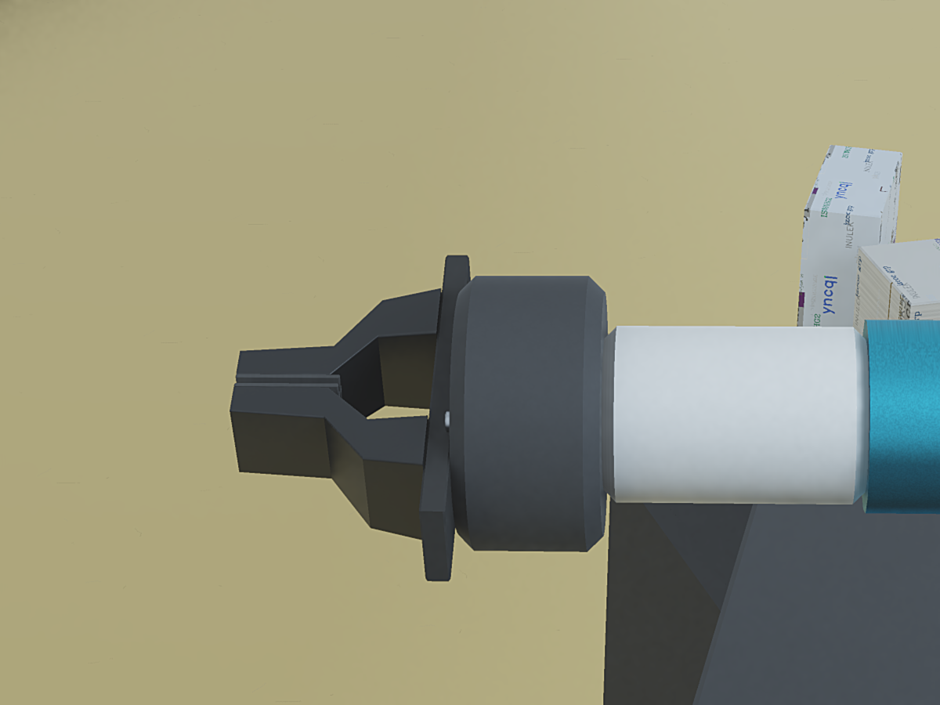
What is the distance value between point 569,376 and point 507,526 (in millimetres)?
40

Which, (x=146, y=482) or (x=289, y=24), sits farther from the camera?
(x=289, y=24)

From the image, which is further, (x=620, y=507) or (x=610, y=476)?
(x=620, y=507)

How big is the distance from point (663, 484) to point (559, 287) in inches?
2.07

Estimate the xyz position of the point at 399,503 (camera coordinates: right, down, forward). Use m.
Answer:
(-0.017, 0.036, 0.688)

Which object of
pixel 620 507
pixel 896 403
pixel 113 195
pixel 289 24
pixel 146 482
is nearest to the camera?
pixel 896 403

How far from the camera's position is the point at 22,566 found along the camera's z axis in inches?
105.09

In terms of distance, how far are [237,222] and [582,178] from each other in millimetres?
423

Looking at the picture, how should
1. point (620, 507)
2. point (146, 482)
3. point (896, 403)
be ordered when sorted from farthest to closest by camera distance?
point (146, 482) → point (620, 507) → point (896, 403)

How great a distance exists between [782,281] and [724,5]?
88.9 centimetres

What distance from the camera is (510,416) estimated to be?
672 millimetres

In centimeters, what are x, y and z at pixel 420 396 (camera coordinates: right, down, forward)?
(-1.2, 1.1, 72.3)

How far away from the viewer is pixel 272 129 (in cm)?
360.7

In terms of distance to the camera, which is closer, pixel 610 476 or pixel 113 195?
pixel 610 476

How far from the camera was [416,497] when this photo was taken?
2.246ft

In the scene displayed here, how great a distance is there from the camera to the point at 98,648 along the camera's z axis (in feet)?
8.354

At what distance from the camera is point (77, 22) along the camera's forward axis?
3.941 meters

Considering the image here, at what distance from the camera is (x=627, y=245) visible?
330.7 cm

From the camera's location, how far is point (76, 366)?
3028mm

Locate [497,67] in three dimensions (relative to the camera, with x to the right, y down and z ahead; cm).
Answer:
(3.5, -37.1, 380.1)

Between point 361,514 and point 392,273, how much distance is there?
2542 mm

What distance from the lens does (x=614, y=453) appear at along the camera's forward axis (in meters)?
0.684

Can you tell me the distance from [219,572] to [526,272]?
2.322 feet
